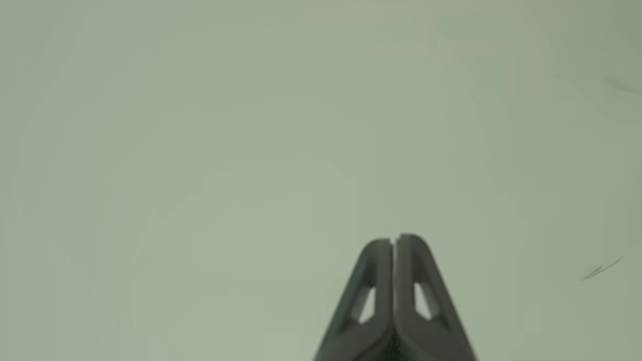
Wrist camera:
Tell me the distance from the viewpoint to the spot at (558, 195).
A: 15 cm B: 29 cm C: 54 cm D: 8 cm
C
Looking at this photo, what's the depth of the spot at (28, 237)?
A: 50 cm B: 24 cm
A
Tell me how far it is between the spot at (267, 149) and the spot at (315, 115).
A: 5 cm B: 10 cm C: 3 cm
A
i need the depth for the spot at (87, 2)
A: 44 cm B: 135 cm C: 77 cm
A
